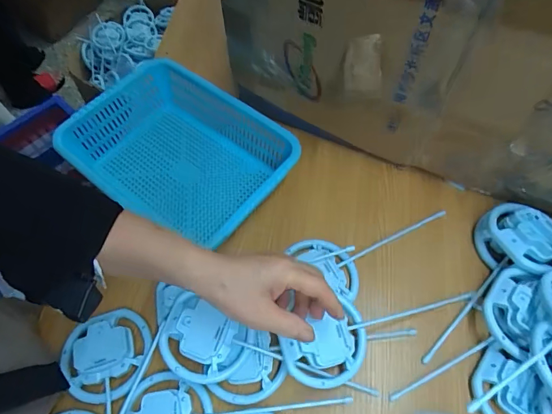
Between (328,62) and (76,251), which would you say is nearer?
(76,251)

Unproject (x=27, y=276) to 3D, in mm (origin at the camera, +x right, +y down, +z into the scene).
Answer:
(-208, 58, 331)

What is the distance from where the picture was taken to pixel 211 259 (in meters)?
0.349

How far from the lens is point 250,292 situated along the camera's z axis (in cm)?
34.1

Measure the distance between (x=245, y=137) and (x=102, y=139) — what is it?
0.218 meters

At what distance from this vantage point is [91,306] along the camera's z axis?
13.19 inches

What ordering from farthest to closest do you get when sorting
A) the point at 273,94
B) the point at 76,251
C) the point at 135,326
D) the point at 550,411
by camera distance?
the point at 273,94 → the point at 135,326 → the point at 550,411 → the point at 76,251

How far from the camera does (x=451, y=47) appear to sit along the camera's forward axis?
40.5 cm

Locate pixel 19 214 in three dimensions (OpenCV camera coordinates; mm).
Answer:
(-206, 6, 317)

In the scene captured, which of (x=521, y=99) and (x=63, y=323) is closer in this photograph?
(x=521, y=99)

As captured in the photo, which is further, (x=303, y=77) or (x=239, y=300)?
(x=303, y=77)

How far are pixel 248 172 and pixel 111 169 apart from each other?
20.8 centimetres

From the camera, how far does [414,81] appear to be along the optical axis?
45.2cm

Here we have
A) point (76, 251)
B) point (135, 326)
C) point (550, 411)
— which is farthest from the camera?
point (135, 326)

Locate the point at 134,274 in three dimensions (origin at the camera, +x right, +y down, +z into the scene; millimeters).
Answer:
(-126, 60, 352)

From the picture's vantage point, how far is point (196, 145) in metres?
0.631

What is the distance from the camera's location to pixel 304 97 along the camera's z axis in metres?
0.554

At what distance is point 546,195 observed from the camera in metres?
0.502

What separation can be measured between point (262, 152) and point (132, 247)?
0.307 m

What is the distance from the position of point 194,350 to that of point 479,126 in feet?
1.312

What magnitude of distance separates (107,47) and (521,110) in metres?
1.283

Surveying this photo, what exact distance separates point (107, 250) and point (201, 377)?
17.9cm

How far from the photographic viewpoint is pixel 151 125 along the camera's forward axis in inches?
24.98
